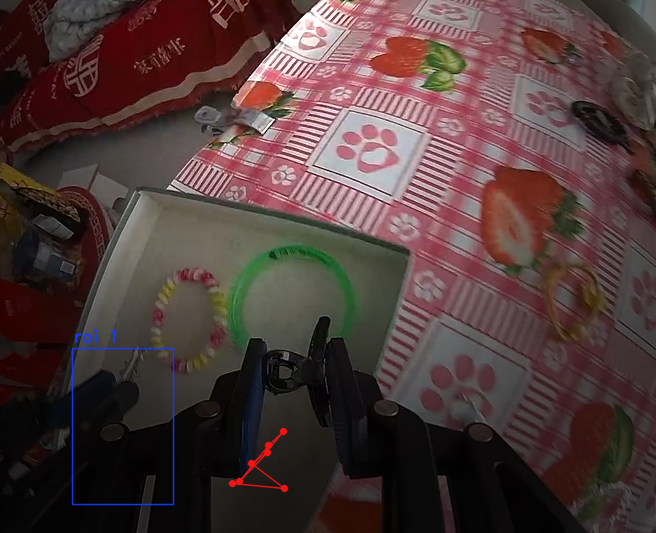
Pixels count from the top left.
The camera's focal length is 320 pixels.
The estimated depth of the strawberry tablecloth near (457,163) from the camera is 205 millimetres.
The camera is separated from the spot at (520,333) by 165 millimetres.
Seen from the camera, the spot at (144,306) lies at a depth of 216 millimetres.
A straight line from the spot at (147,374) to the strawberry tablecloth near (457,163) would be 271 millimetres long.
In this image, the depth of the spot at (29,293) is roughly 373 millimetres.
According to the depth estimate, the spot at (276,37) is 708 millimetres from the camera.
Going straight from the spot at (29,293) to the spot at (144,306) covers 415 millimetres.
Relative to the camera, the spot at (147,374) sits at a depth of 195 millimetres.
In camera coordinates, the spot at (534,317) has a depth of 166 millimetres.
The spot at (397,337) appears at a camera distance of 182 millimetres.
